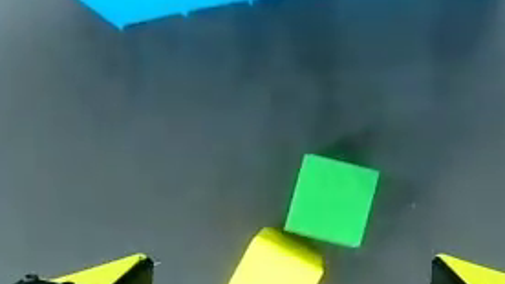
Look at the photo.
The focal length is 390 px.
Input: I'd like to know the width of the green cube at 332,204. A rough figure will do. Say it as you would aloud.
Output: Three centimetres
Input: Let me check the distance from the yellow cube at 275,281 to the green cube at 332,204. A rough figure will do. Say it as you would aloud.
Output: Four centimetres
